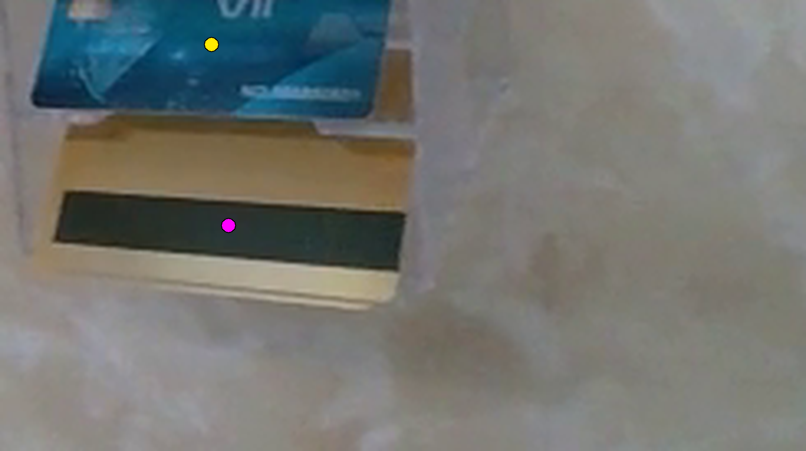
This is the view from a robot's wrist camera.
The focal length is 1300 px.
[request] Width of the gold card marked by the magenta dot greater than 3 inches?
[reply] Nope.
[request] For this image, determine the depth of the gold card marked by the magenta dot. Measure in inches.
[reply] 11.2 inches.
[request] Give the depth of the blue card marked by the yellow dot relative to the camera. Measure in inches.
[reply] 11.3 inches.
